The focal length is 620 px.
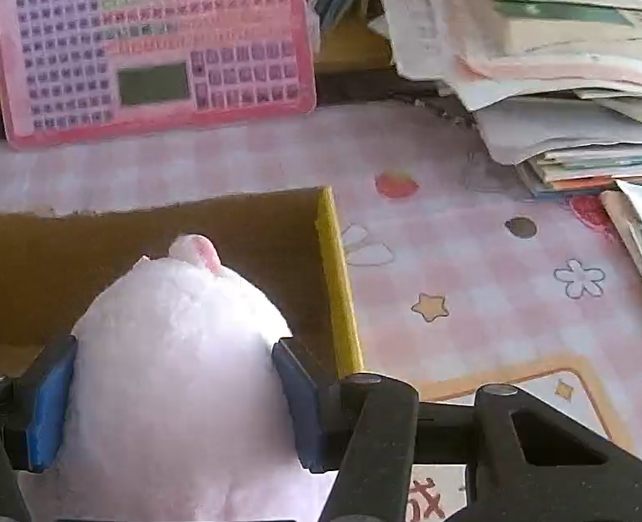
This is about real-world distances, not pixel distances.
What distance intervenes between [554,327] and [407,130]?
0.263 meters

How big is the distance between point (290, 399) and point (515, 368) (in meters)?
0.315

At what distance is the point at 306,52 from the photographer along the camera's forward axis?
0.595 meters

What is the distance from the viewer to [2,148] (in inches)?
22.81

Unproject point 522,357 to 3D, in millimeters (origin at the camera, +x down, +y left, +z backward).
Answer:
(66, -139, -404)

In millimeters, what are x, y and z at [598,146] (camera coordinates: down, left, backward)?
(-90, -244, -493)

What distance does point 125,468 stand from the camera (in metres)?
0.099

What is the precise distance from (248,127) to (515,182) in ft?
0.866

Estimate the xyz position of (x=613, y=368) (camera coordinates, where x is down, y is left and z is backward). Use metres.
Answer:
(0.076, -0.206, -0.395)

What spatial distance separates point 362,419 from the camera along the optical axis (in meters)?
0.089

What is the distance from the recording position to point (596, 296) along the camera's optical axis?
442 millimetres

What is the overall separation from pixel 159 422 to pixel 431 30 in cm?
53.0

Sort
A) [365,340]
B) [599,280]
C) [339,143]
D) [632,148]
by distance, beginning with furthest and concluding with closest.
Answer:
[339,143] → [632,148] → [599,280] → [365,340]

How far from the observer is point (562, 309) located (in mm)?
433

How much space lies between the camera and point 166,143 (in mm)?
582

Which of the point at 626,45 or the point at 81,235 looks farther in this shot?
the point at 626,45

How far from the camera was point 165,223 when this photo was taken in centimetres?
33.8

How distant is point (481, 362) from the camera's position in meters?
0.401

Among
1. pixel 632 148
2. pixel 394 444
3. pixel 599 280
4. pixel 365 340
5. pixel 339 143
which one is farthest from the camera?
pixel 339 143

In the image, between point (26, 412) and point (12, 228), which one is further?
point (12, 228)

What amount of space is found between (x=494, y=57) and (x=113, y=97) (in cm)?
36.5

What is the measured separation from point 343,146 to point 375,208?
0.094 meters

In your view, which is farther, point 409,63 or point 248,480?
point 409,63
